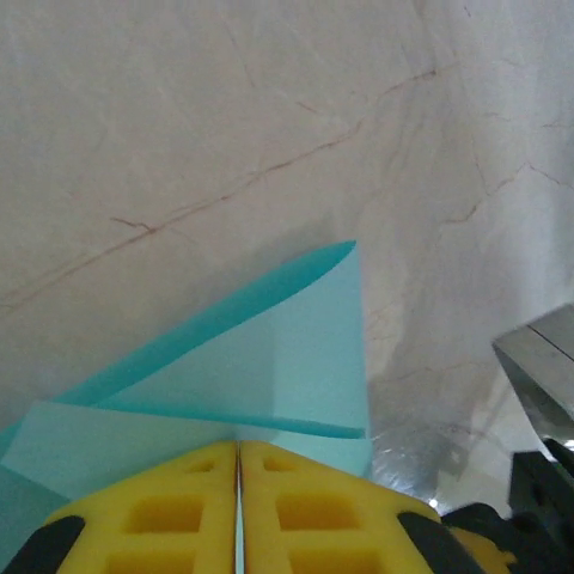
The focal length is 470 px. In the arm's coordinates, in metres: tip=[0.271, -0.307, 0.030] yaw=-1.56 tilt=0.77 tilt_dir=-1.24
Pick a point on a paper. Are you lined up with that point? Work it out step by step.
Paper: pixel (269, 359)
Where the gripper would land if lowered vertically: (204, 444)
Offset right in the picture ≈ 0.016 m
Offset up in the picture ≈ 0.016 m
Picture right, in the arm's axes = (cos(yaw), sin(yaw)) = (cos(-1.56), sin(-1.56)) = (0.011, -1.000)
Picture up, in the arm's axes = (-sin(yaw), cos(yaw)) = (1.000, 0.011)
Move = offset right × picture right + offset up × picture up = 0.016 × (0.011, -1.000) + 0.016 × (1.000, 0.011) = (0.016, -0.016) m
New position = tip + move = (0.271, -0.307) + (0.016, -0.016) = (0.287, -0.323) m
Distance to move = √(0.016² + (-0.016)²) = 0.023 m
Lined up (within 0.02 m)? 0.023 ≥ 0.02, so no
